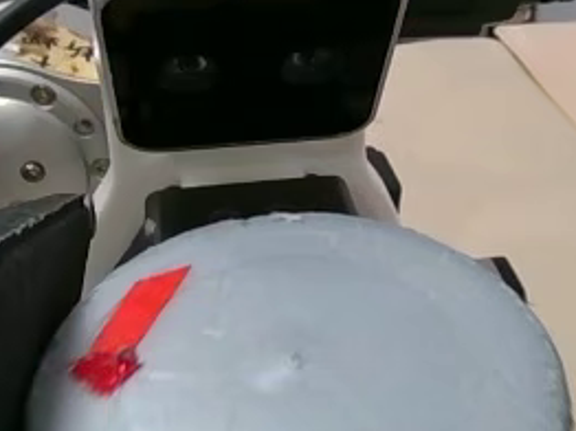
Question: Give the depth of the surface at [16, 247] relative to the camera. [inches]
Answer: 2.9

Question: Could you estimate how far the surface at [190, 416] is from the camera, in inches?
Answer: 2.9

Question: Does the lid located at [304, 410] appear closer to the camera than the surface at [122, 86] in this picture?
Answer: yes

